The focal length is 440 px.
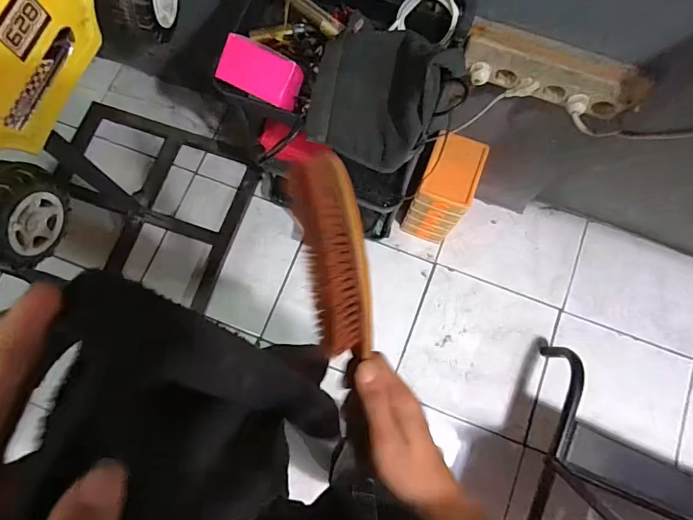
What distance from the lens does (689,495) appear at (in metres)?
1.141

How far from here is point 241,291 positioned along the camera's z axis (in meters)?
1.274

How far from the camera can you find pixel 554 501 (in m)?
1.195

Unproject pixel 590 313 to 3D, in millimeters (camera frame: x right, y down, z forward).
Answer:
(702, 156, 1280)

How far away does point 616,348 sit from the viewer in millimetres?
1277

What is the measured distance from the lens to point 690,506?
114.4 cm

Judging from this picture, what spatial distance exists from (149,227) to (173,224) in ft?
0.221

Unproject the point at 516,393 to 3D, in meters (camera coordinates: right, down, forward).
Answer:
(0.476, 0.377, 1.239)

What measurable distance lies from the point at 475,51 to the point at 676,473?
1178 millimetres

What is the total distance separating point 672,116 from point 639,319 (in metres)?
0.553

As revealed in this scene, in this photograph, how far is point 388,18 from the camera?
0.770 metres

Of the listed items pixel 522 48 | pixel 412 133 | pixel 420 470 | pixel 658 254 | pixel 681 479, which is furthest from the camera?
pixel 658 254

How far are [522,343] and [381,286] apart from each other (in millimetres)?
435

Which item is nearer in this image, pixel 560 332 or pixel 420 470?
pixel 420 470

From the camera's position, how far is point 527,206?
4.475 ft

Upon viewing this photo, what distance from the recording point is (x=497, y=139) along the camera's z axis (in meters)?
1.050

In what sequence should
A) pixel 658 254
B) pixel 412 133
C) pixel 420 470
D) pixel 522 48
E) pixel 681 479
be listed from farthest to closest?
pixel 658 254 > pixel 681 479 > pixel 522 48 > pixel 412 133 > pixel 420 470

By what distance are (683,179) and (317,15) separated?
1.026 m

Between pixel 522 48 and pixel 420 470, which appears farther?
pixel 522 48

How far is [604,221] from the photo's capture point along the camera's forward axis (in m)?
1.324

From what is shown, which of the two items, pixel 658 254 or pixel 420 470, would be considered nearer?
pixel 420 470

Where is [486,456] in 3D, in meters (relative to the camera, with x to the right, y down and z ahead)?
(0.377, 0.531, 1.188)

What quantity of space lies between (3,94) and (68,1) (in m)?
0.174
